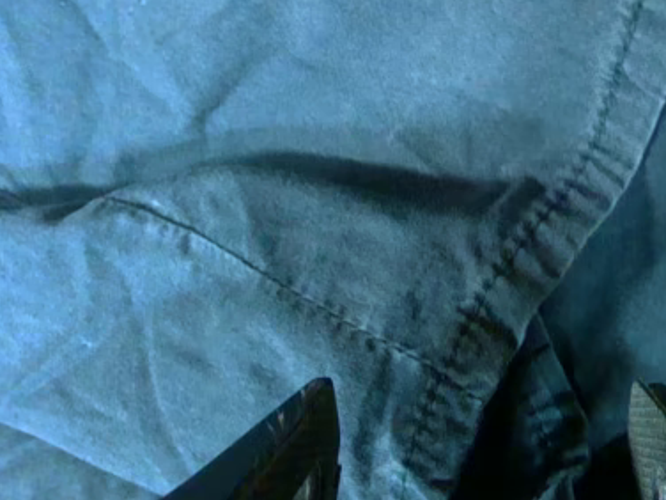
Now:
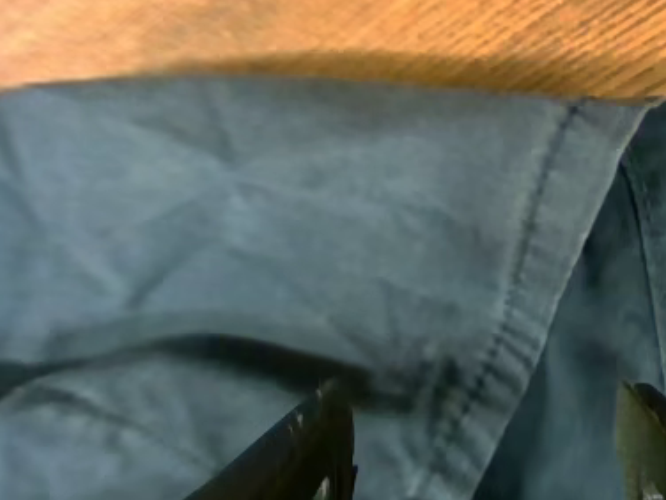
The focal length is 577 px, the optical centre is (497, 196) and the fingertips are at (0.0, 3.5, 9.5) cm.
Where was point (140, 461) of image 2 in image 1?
[207, 266]
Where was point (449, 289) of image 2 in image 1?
[534, 100]
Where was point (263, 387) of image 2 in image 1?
[326, 192]
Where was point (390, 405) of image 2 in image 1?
[460, 209]
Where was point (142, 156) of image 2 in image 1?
out of view
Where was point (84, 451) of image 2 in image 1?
[159, 256]
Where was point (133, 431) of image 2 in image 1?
[200, 237]
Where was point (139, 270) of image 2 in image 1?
[201, 85]
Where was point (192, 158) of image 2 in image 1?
out of view
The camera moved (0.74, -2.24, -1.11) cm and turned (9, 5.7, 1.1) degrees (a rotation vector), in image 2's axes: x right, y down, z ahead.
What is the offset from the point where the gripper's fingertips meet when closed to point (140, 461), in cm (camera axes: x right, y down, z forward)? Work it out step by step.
In image 1: (207, 266)
Lens distortion: small
With the camera's turn undone = (207, 266) rotated by (-9, -5.7, -1.1) degrees = (122, 375)
Disparity in y = 375 - 461 = -86 px
Pixels from centre = 375 - 196 = 179 px
Depth = (focal length × move down - pixels from centre × move ahead) / disparity = (577 × (-2.24) - 179 × (-1.11)) / (-86) = (-1292.48 - (-198.69)) / (-86) = -1093.79 / (-86) = 12.7 cm
Right of the camera ≈ -8.0 cm
Down from the camera ≈ 5.9 cm
From the fingertips = (right, down, depth) - fingertips = (-8.0, 5.9, 12.7) - (0.0, 3.5, 9.5) = (-8.0, 2.4, 3.2) cm
Between the fingers? no
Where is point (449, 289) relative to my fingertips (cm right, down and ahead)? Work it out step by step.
In image 1: (534, 100)
Lens distortion: small
With the camera's turn undone = (534, 100) rotated by (-9, -5.7, -1.1) degrees = (475, 192)
Disparity in y = 192 - 289 = -97 px
Pixels from centre = 192 - 196 = -4 px
Depth = (focal length × move down - pixels from centre × move ahead) / disparity = (577 × (-2.24) - (-4) × (-1.11)) / (-97) = (-1292.48 - 4.44) / (-97) = -1296.92 / (-97) = 13.4 cm
Right of the camera = (x - centre x) × depth / focal length = (449 - 497) × 13.4 / 577 = -1.1 cm
Down from the camera = (y - centre y) × depth / focal length = (289 - 196) × 13.4 / 577 = 2.2 cm
From the fingertips = (right, down, depth) - fingertips = (-1.1, 2.2, 13.4) - (0.0, 3.5, 9.5) = (-1.1, -1.3, 3.9) cm
Between the fingers? no
